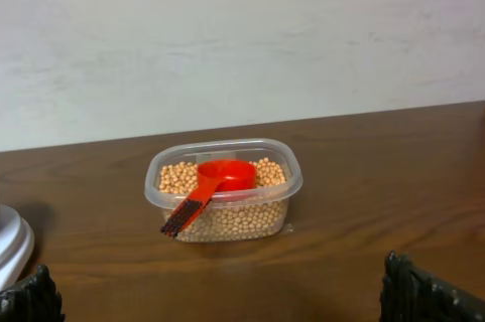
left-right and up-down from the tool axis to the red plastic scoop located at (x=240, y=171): Right 29 millimeters and down 68 millimeters.
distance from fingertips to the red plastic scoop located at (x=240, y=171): 266 millimeters.
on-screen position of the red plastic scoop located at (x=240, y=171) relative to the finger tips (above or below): Above.
